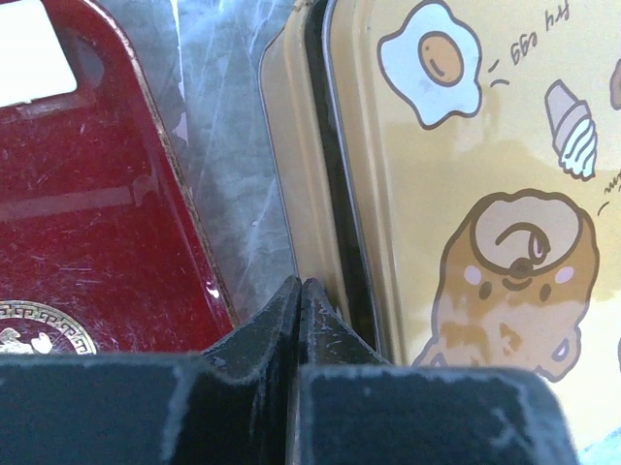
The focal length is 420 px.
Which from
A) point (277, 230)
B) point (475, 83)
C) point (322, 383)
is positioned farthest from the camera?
point (277, 230)

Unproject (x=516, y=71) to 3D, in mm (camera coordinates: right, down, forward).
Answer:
(59, -47, 119)

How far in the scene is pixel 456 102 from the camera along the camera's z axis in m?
0.111

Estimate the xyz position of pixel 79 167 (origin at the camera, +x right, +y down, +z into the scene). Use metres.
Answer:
(-0.083, -0.024, 0.152)

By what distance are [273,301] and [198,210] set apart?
71mm

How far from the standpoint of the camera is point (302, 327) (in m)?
0.098

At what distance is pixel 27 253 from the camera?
5.98 inches

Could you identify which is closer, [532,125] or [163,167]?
[532,125]

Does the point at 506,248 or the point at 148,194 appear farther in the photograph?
the point at 148,194

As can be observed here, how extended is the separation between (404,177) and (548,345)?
0.090m

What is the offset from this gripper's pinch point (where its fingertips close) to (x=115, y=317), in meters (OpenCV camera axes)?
(-0.073, 0.015, 0.015)

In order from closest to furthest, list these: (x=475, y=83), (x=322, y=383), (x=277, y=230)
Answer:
(x=322, y=383) → (x=475, y=83) → (x=277, y=230)

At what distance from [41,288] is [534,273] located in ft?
0.574

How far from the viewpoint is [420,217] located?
0.113 meters

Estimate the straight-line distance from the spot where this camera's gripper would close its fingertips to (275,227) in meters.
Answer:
0.039

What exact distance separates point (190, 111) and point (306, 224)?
0.236ft

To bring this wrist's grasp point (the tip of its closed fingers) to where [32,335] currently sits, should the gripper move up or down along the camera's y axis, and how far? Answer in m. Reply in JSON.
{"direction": "down", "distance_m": 0.020}

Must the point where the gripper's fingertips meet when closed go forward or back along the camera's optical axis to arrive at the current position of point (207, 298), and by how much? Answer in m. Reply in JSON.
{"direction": "forward", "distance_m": 0.024}

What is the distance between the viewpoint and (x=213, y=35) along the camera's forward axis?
0.527 feet

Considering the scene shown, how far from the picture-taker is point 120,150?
15.5 cm

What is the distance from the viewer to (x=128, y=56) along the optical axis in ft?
0.438

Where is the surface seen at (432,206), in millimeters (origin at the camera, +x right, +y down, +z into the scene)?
(34, -7, 114)

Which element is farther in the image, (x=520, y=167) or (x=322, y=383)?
(x=520, y=167)

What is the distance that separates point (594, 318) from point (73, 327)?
19.8 centimetres

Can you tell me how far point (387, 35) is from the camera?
99 millimetres

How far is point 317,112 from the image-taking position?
10.6 centimetres

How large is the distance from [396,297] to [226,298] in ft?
0.287
